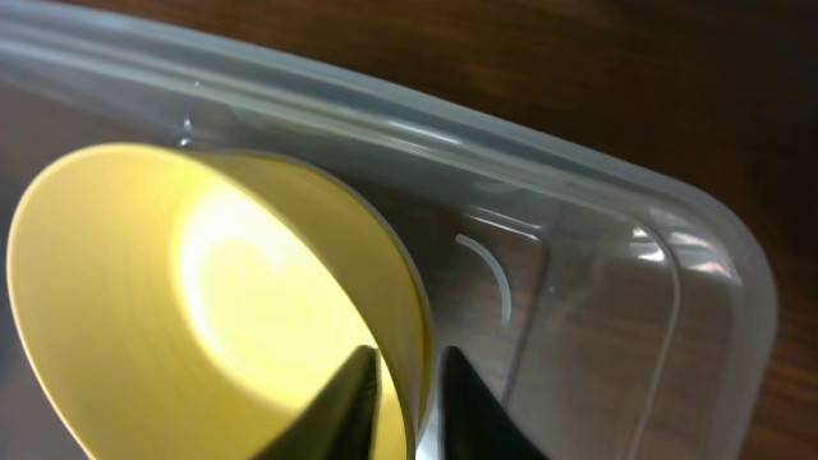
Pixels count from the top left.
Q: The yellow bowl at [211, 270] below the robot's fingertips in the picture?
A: No.
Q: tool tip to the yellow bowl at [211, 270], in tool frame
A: 0.066 m to the left, 0.000 m up, 0.049 m forward.
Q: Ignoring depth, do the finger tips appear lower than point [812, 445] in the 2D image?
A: No.
